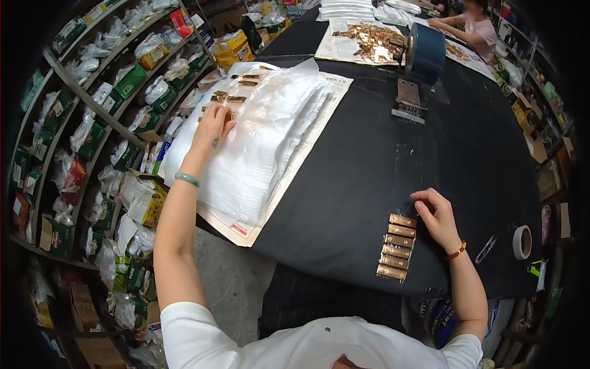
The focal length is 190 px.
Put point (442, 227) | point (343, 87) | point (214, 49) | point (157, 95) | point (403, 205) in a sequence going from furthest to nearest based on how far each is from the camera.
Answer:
1. point (214, 49)
2. point (157, 95)
3. point (343, 87)
4. point (403, 205)
5. point (442, 227)

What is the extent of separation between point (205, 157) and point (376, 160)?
359mm

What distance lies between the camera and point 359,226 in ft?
1.106

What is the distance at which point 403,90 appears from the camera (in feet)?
1.404

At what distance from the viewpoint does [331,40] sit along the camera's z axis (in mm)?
588

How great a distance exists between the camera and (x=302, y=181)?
1.287ft

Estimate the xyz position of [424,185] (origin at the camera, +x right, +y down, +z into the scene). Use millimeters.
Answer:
(281, -17, 338)

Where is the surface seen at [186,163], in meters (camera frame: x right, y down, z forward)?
(-0.216, -0.059, 0.332)

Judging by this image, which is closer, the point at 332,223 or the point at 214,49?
the point at 332,223

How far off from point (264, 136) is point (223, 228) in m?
0.206

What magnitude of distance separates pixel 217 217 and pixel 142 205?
765 millimetres

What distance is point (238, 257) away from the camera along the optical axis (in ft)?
3.575

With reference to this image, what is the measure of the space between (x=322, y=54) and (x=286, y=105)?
0.403 m

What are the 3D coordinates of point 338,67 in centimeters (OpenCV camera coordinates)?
(14.3, -40.9, 50.8)

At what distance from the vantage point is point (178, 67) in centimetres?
98.1

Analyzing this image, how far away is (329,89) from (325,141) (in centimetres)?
16.5

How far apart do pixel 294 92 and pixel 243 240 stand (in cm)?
32.0

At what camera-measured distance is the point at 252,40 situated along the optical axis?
52.50 inches

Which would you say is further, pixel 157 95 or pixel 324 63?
pixel 157 95

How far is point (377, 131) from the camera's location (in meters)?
0.406

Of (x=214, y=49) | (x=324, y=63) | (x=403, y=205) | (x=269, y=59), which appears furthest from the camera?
(x=214, y=49)

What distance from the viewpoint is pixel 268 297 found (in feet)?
1.446

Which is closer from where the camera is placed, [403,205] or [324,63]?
[403,205]
